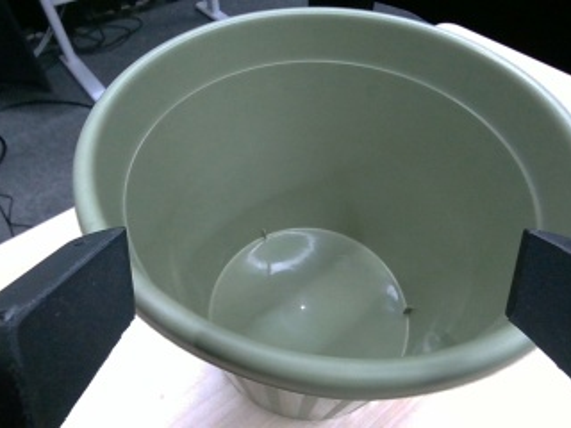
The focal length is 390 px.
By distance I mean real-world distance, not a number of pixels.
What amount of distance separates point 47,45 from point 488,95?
215.3cm

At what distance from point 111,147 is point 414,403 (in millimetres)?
266

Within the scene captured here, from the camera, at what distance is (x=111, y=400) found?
283 mm

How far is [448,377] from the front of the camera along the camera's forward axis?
112mm

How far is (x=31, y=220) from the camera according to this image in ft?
4.084

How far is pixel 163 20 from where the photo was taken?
6.395 feet

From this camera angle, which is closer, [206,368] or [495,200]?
[495,200]

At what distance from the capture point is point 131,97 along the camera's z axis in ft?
0.637

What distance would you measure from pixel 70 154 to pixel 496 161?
152.5 centimetres

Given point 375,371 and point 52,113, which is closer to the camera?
point 375,371

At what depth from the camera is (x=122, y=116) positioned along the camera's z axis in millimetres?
190

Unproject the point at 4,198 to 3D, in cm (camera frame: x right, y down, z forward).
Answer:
(-95.1, -5.1, 130.0)

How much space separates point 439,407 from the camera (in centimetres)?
28.1

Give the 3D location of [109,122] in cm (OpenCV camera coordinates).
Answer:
(-8.3, -4.3, 18.3)

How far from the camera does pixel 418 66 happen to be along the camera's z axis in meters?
0.223

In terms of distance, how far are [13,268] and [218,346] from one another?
34.2 cm

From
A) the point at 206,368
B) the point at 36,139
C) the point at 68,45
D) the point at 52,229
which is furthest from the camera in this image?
the point at 68,45
